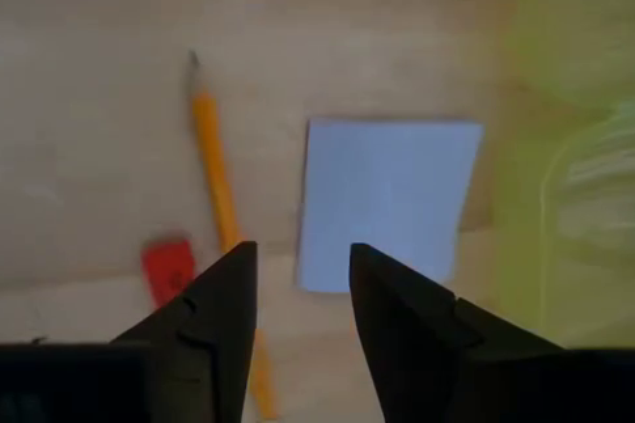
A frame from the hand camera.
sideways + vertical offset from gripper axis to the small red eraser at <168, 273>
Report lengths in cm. left 5.0 centimeters, down 3.1 centimeters
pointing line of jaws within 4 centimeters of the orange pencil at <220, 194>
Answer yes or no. yes
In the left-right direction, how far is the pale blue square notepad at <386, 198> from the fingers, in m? right 0.041 meters
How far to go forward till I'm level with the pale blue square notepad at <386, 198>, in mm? 78 millimeters
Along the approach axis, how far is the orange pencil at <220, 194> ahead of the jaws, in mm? 57 millimeters
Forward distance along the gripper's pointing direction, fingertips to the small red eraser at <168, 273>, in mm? 48 millimeters
